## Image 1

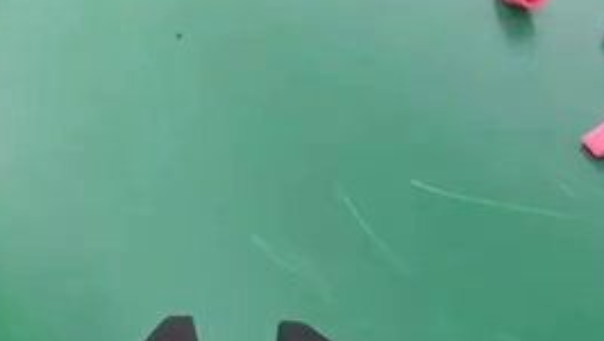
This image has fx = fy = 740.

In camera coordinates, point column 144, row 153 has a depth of 253 mm.
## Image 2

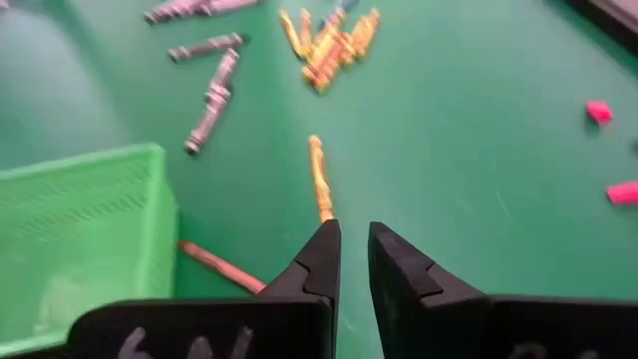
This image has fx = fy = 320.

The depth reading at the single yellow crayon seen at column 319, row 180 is 255 mm.
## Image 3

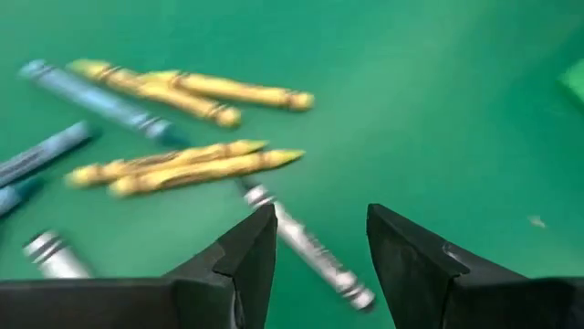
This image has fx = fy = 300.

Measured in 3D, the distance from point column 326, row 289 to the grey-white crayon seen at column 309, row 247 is 24 mm.
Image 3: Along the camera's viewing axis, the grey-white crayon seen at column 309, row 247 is 153 mm out.
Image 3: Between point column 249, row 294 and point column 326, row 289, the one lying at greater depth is point column 326, row 289.
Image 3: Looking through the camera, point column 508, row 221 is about 182 mm away.
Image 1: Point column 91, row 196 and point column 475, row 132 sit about 130 mm from each other.
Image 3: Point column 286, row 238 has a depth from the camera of 154 mm.
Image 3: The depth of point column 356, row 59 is 199 mm.
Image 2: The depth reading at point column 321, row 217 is 239 mm.
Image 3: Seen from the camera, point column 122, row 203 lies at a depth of 147 mm.
